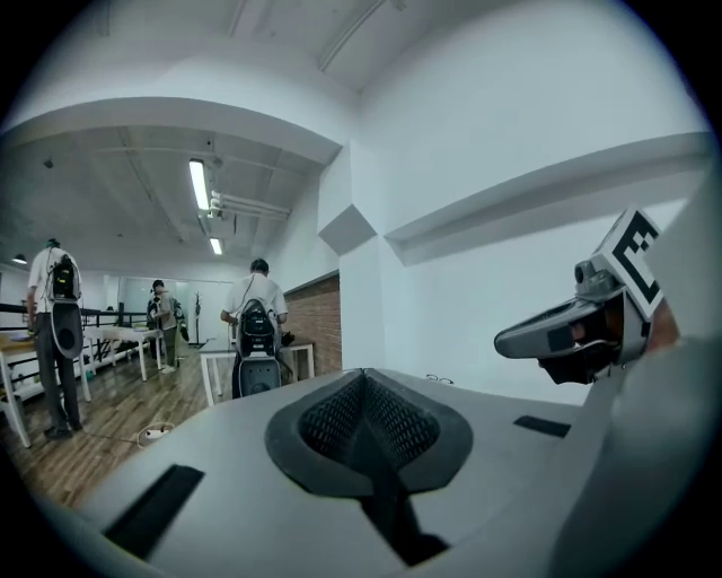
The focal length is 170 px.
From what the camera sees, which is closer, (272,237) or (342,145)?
(342,145)

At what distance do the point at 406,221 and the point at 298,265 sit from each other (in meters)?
1.766

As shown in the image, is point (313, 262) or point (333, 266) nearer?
point (333, 266)

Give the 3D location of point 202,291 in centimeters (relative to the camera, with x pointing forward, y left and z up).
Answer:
(458.4, 540.5, -15.1)

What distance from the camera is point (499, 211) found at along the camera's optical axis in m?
0.560

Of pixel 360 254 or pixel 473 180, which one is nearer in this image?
pixel 473 180

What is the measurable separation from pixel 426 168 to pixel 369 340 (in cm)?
91.2

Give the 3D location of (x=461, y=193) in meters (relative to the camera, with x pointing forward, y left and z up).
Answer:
(0.555, -0.383, 0.360)

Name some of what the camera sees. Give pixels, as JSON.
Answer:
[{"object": "dark strip", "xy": [389, 498]}]

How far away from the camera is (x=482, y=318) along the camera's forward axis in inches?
24.62

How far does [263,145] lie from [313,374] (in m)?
3.090

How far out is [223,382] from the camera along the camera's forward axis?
2.304 m

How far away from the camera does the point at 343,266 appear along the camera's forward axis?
116.0cm

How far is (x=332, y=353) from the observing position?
1686 mm

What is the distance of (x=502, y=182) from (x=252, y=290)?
1.679 m

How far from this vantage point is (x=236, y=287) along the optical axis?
4.139ft

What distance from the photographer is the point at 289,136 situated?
830mm

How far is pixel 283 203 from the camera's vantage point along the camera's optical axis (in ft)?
9.948
